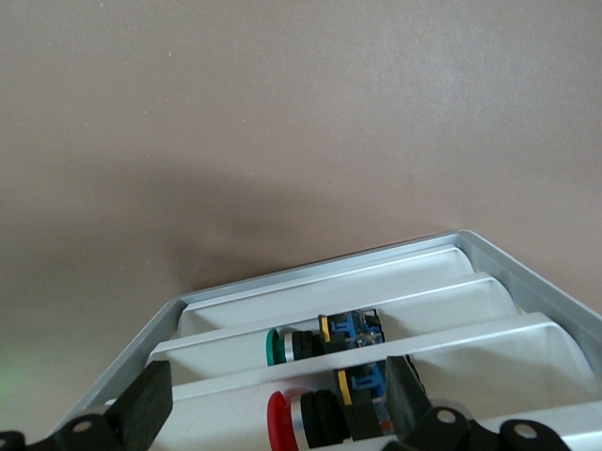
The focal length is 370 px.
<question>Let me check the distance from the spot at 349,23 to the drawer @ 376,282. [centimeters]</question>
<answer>Approximately 20.8 cm</answer>
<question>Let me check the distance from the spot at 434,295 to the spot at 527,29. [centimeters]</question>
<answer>Approximately 21.5 cm</answer>
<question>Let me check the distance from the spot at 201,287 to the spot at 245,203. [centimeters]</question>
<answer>Approximately 9.8 cm</answer>
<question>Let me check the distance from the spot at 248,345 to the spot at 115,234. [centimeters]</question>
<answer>Approximately 18.3 cm</answer>
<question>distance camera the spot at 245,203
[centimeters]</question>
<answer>Approximately 32.9 cm</answer>
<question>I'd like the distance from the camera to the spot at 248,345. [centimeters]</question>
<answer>Approximately 26.1 cm</answer>
